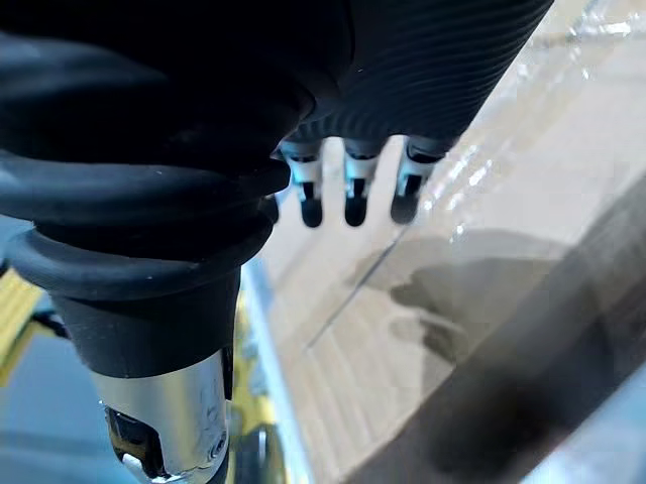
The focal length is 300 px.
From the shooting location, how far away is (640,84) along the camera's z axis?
11.9 cm

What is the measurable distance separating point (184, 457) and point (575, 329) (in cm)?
14.2

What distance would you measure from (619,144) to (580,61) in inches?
1.99

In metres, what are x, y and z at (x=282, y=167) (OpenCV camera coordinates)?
(-0.007, -0.018, 0.062)

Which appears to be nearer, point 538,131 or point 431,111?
point 431,111

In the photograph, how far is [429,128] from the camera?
0.094 metres

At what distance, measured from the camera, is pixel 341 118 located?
0.087 meters

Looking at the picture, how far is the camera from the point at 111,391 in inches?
2.64

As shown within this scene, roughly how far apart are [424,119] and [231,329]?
79 millimetres

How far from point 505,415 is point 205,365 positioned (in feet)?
0.400

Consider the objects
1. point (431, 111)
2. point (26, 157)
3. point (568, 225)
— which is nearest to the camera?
point (26, 157)

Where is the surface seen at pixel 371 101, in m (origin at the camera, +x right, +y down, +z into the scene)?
(0.015, -0.040, 0.079)

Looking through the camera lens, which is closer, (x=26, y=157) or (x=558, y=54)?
(x=26, y=157)

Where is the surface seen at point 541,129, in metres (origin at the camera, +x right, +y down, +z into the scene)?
(0.107, -0.060, 0.145)

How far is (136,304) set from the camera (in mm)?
56

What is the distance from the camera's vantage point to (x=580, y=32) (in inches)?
5.65

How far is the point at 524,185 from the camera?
144 mm

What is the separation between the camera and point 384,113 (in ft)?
0.277

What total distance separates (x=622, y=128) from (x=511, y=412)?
0.403 ft

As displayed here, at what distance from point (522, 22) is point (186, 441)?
0.126 metres

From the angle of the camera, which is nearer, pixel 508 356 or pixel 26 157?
pixel 26 157

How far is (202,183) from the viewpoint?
0.047 meters

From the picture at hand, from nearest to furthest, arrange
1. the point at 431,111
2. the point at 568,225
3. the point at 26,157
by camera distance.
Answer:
the point at 26,157, the point at 431,111, the point at 568,225
